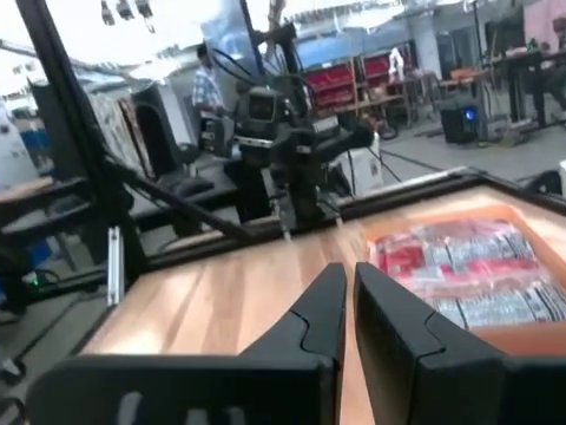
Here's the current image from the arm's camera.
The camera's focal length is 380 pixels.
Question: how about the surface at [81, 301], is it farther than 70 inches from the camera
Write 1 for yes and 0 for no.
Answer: 0

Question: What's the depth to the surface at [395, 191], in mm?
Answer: 833

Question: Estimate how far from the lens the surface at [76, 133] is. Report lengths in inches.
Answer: 27.9

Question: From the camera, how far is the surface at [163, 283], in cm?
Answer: 74.0

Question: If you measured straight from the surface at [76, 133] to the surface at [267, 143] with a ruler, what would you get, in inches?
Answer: 14.0

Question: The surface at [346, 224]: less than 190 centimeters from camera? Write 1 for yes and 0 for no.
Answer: 1

